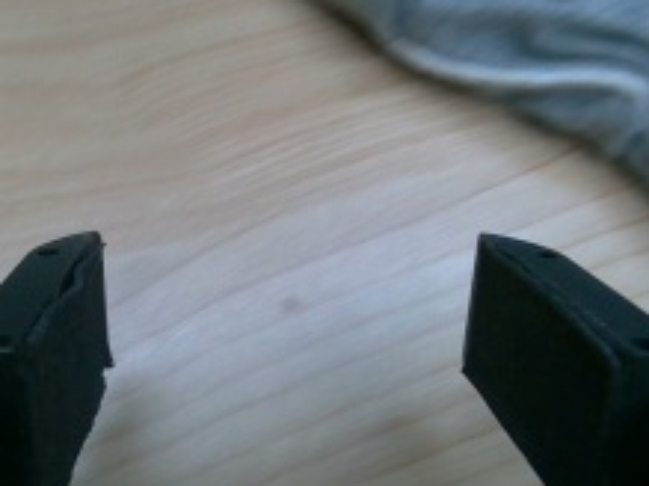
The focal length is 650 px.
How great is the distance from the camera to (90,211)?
130mm

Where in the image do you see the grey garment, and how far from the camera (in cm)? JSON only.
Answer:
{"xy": [632, 51], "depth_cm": 15.9}

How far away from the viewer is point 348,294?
0.427 feet

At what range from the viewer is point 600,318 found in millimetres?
78

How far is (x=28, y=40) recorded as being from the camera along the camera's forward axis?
153 mm

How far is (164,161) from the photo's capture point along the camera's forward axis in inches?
5.51

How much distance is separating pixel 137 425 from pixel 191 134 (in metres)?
0.067

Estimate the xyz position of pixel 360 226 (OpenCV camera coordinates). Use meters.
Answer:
(0.007, -0.003, 0.139)

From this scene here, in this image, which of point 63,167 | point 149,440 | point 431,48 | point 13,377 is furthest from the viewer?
point 431,48

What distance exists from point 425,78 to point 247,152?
5.1 cm

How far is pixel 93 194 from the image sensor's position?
13.3 cm

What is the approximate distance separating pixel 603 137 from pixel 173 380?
0.367ft

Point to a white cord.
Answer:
(517, 72)

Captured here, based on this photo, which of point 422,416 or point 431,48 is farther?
point 431,48

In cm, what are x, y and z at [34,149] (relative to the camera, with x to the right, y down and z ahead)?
(-6.5, -2.1, 13.6)

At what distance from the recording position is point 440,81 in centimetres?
16.6

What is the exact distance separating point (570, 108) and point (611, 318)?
92 mm

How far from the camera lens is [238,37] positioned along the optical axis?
0.164 metres

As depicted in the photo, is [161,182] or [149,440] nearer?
[149,440]
